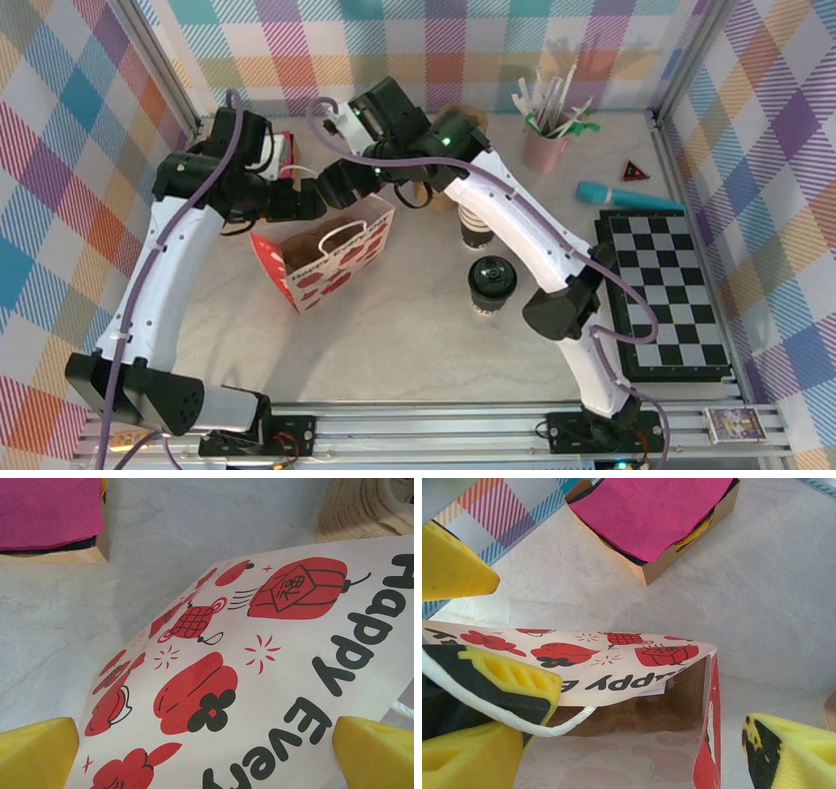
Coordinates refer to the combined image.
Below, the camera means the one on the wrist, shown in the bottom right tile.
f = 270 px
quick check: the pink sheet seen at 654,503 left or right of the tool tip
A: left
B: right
B: right
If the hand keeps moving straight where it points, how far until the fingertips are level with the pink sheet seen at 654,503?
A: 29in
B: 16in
B: 16in
